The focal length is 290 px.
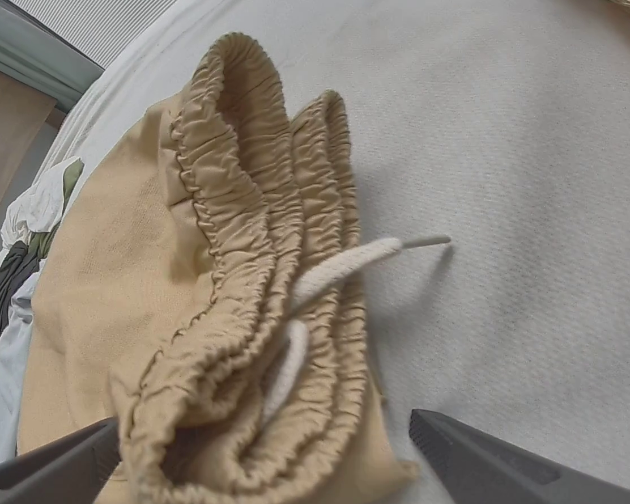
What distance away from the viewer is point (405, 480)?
67mm

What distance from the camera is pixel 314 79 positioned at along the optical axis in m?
0.160

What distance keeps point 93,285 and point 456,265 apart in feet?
0.569

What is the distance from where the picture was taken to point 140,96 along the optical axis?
13.75 inches

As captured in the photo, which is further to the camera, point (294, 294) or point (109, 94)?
point (109, 94)

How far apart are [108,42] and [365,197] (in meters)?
1.420

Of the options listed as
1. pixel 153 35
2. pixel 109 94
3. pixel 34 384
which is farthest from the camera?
pixel 153 35

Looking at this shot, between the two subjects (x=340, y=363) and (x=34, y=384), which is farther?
(x=34, y=384)

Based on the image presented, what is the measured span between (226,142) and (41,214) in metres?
0.522

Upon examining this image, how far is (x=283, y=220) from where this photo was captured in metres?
0.090

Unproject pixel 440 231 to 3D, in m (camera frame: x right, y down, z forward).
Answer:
(0.041, -0.007, 0.095)

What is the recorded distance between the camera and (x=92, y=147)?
0.400m

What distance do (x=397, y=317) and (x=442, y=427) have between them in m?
0.035

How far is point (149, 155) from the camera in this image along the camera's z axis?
0.499 ft

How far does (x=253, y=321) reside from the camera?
0.233 ft

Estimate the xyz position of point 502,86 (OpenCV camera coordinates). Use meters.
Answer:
(0.075, -0.064, 0.098)

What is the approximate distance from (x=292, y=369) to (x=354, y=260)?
34mm

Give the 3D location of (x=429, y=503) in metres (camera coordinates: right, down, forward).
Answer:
(0.035, 0.069, 0.064)

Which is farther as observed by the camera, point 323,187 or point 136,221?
point 136,221

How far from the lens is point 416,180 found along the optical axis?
0.106m

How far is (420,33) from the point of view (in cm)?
13.2

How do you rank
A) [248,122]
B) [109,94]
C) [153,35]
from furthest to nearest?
[153,35]
[109,94]
[248,122]

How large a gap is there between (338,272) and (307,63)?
0.499 ft
